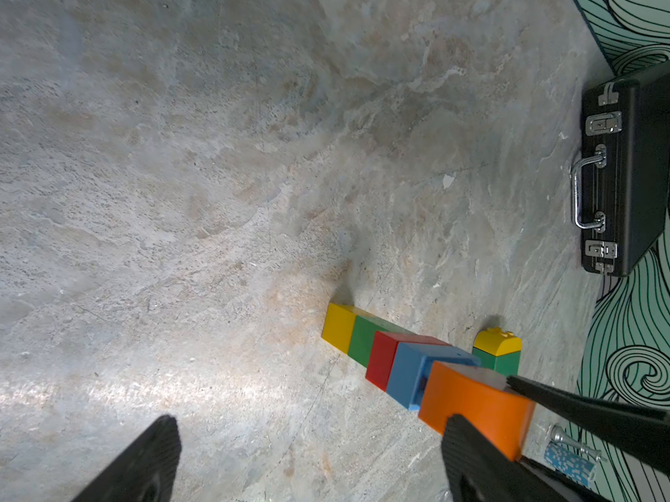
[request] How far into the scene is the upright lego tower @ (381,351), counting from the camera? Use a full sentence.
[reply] Along the camera's viewing axis, the upright lego tower @ (381,351) is 0.211 metres out.
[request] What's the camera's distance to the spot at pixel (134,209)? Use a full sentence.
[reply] Along the camera's viewing axis, the spot at pixel (134,209) is 0.187 metres out.
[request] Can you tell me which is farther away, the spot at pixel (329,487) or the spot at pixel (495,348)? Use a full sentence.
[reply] Between the spot at pixel (329,487) and the spot at pixel (495,348), the more distant from the lens is the spot at pixel (495,348).
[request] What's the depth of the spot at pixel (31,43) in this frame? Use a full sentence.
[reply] Seen from the camera, the spot at pixel (31,43) lies at a depth of 0.150 metres.
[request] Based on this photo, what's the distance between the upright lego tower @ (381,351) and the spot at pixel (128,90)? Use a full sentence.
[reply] The distance separating the upright lego tower @ (381,351) and the spot at pixel (128,90) is roughly 0.220 metres.
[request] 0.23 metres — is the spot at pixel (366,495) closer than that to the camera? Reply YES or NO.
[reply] NO
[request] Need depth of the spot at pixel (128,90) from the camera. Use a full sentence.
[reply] The distance between the lens and the spot at pixel (128,90) is 0.178 metres.
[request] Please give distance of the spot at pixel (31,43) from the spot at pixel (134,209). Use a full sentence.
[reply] Measured in 3D, the distance from the spot at pixel (31,43) to the spot at pixel (134,209) is 0.092 metres.
